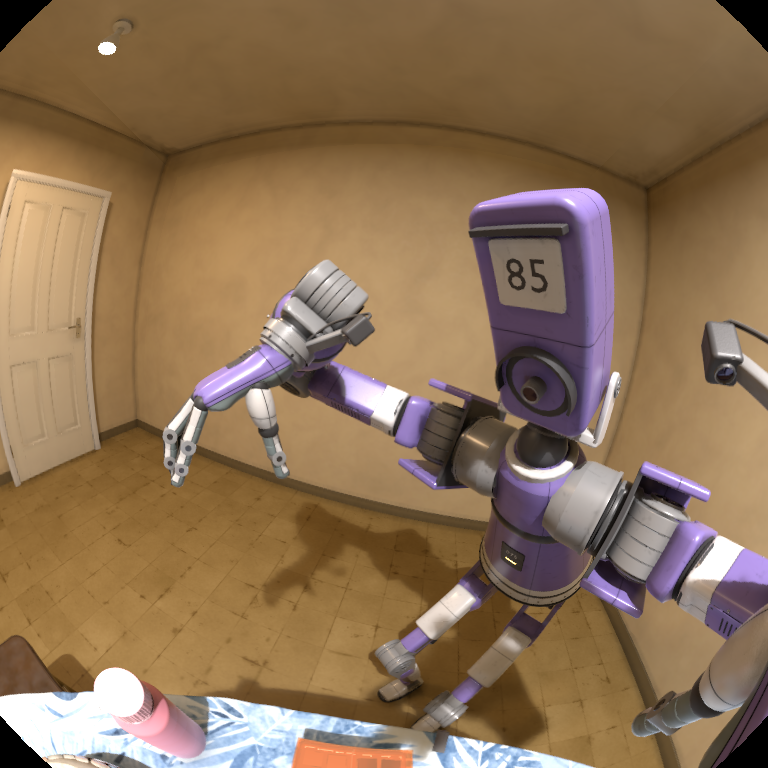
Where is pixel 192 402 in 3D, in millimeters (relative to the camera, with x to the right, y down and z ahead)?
(-187, 18, 258)

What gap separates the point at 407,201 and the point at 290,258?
0.800 metres

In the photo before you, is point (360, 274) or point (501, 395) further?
point (360, 274)

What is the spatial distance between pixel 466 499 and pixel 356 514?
28.91 inches

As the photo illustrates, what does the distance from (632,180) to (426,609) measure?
286.7 cm

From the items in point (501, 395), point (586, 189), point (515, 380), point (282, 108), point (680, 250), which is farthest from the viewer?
point (282, 108)

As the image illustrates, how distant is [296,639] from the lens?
0.917 metres

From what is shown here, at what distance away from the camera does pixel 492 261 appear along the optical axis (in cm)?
25.8

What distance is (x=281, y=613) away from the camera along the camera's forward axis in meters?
1.033

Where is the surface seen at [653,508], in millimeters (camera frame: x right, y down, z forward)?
(321, 148, 242)

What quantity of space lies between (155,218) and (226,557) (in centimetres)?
269.2

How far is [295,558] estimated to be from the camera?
140.2cm

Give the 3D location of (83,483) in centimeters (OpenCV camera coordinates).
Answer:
(-207.2, 68.6, 129.5)

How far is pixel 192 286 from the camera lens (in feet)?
6.261

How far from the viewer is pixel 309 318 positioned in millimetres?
304

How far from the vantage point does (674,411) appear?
3.510ft

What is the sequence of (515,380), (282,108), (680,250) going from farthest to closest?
(282,108) > (680,250) > (515,380)

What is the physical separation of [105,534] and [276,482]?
1.278m

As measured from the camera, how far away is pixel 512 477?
36.5 centimetres

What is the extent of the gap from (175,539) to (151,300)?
1920 mm

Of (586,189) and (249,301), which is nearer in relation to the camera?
(586,189)

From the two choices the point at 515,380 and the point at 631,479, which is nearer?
the point at 515,380

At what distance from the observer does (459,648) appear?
3.151 feet
